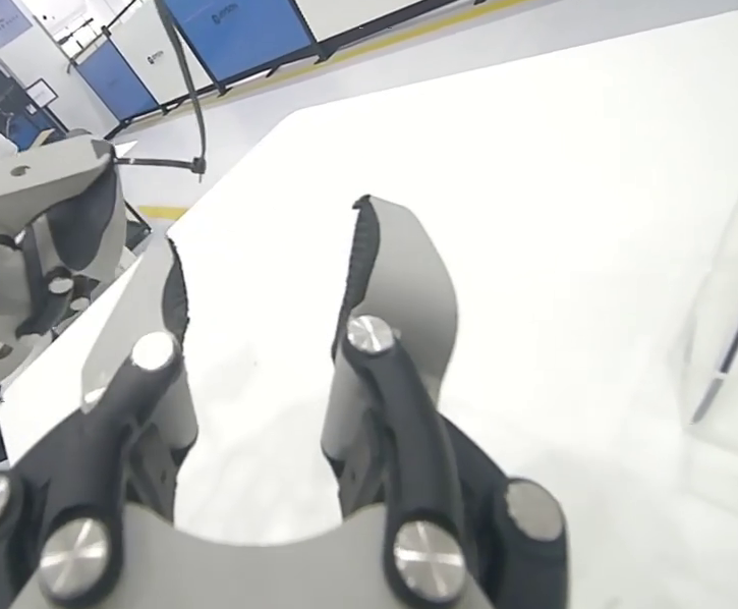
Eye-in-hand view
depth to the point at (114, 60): 3.86 m
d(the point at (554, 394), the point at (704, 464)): 0.06 m
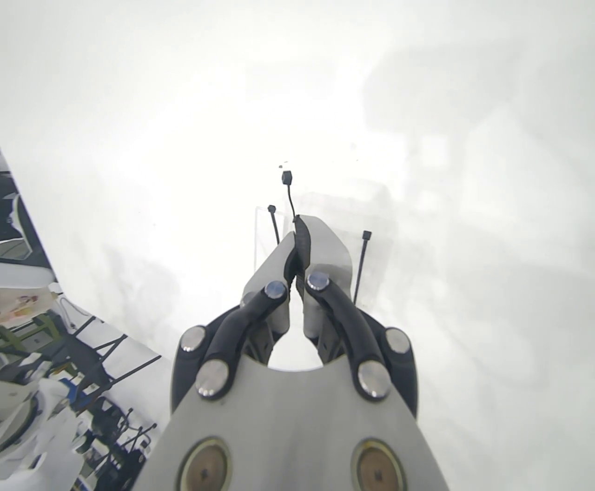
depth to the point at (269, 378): 0.06 m
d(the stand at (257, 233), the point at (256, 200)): 0.03 m
